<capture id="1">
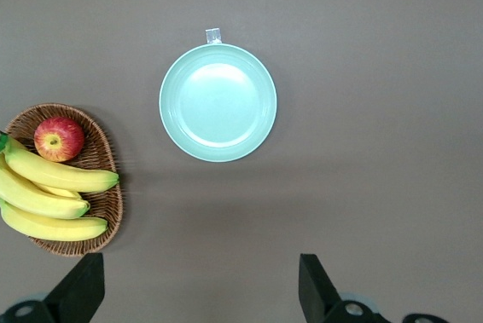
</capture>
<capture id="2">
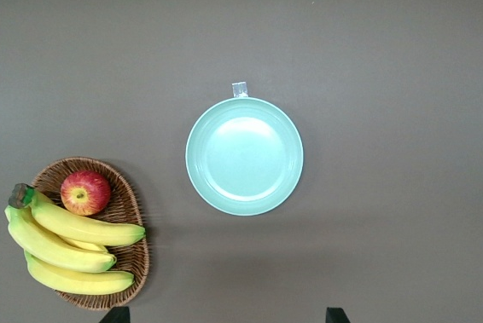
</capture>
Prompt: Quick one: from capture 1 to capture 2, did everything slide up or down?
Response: down

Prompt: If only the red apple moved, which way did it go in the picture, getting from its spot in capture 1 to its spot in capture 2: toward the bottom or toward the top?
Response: toward the bottom

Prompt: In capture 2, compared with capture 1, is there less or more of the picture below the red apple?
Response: less

